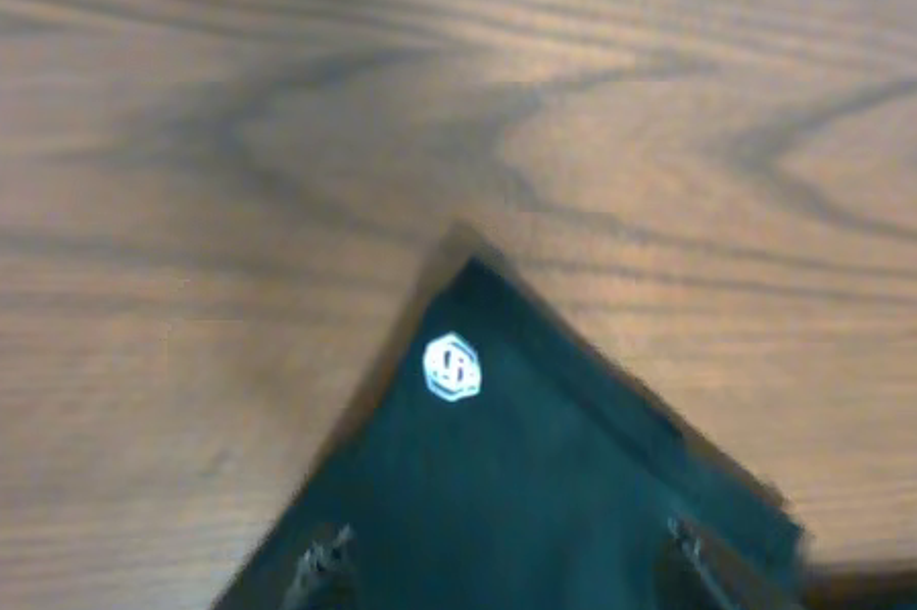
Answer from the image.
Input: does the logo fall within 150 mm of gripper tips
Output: yes
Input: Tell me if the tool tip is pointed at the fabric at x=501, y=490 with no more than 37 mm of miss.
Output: no
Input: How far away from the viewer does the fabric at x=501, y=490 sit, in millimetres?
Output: 203 mm
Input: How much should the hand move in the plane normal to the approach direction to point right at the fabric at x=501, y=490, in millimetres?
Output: left: 2 mm, down: 64 mm
